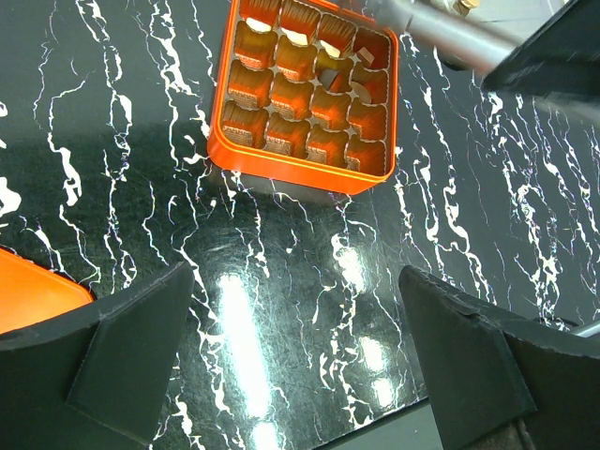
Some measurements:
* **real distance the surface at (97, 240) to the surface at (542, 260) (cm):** 56
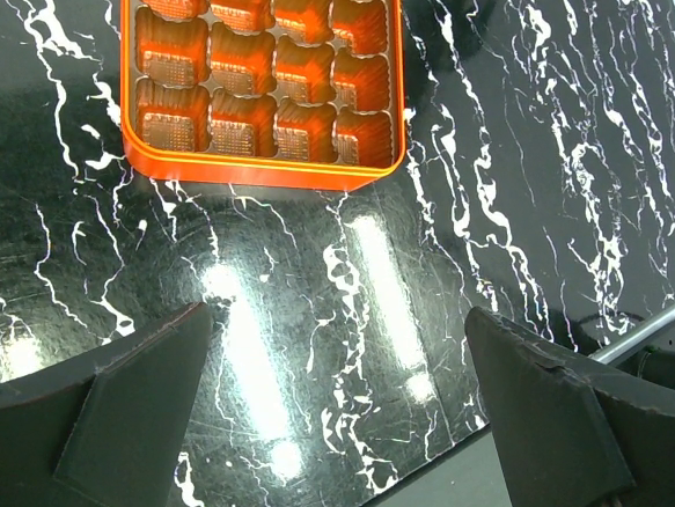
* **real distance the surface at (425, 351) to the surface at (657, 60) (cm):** 48
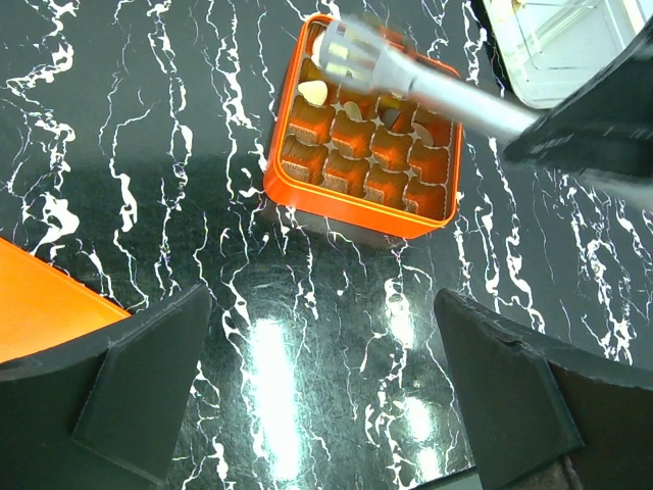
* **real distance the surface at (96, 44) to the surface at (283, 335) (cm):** 32
